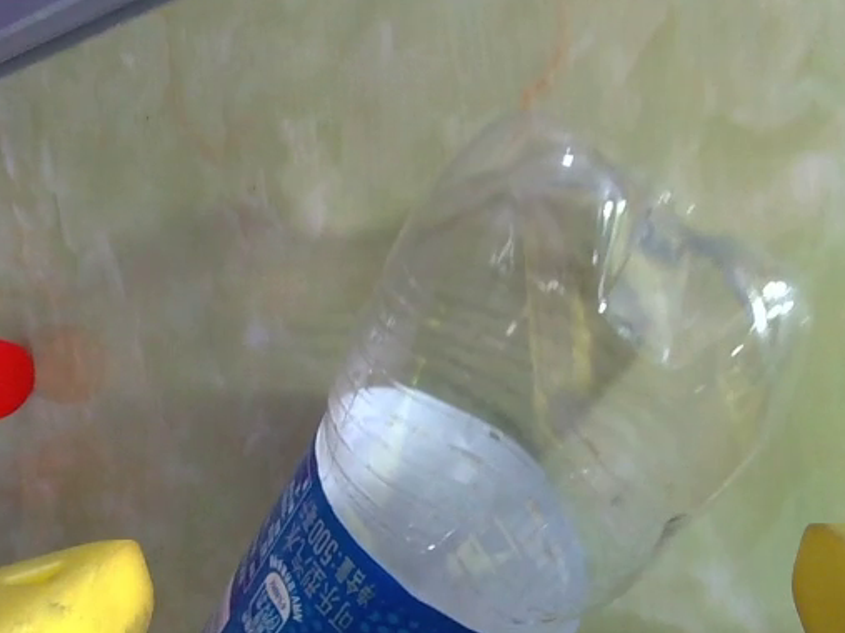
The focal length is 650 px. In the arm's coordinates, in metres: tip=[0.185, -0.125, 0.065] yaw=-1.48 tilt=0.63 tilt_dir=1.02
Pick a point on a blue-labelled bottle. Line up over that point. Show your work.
Blue-labelled bottle: pixel (565, 367)
Where the gripper would land: (477, 559)
Offset right in the image ~ 0.000 m
Offset up in the image ~ 0.024 m
Image right, in the arm's axes = (cos(yaw), sin(yaw)) = (cos(-1.48), sin(-1.48)) = (0.091, -0.996)
Image up, in the arm's axes = (-sin(yaw), cos(yaw)) = (0.996, 0.091)
Move = offset right * image right + offset up * image up = 0.000 * (0.091, -0.996) + 0.024 * (0.996, 0.091) = (0.024, 0.002) m
Goal = tip + move = (0.185, -0.125) + (0.024, 0.002) = (0.209, -0.123) m
Length of the move = sqrt(0.024**2 + 0.002**2) = 0.024 m
Lined up before moving (within 0.02 m)? 0.024 >= 0.02, so no
